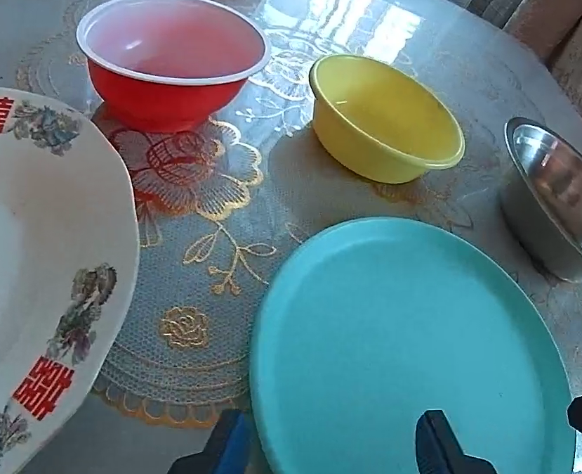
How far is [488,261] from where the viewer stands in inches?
10.39

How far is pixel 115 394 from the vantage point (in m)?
0.16

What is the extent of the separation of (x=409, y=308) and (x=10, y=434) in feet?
0.66

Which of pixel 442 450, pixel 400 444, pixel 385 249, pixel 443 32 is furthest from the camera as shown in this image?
pixel 443 32

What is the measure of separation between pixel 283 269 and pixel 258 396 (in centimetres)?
6.3

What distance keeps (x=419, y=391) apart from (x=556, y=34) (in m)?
1.05

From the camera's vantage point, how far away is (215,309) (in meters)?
0.20

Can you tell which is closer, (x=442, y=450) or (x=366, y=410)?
(x=442, y=450)

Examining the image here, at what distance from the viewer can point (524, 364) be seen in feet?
0.77

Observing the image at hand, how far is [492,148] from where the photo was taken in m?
0.39

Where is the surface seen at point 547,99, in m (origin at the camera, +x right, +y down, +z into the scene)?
(0.412, -0.244, 0.597)

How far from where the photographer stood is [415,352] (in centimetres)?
21.4

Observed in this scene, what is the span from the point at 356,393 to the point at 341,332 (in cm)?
3.1

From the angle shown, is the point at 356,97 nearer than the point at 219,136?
No

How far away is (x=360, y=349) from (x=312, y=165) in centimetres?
12.7

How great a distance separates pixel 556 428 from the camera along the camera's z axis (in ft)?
0.69

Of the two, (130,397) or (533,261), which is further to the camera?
(533,261)

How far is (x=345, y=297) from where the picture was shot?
0.22 meters

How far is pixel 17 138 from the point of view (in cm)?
18.1

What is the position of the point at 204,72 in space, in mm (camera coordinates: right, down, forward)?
(-59, -112, 274)

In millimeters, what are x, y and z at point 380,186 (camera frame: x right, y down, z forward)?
(61, -35, 289)

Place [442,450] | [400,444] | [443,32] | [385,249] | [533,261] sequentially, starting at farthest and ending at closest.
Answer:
1. [443,32]
2. [533,261]
3. [385,249]
4. [400,444]
5. [442,450]

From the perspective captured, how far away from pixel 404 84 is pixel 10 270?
294 millimetres
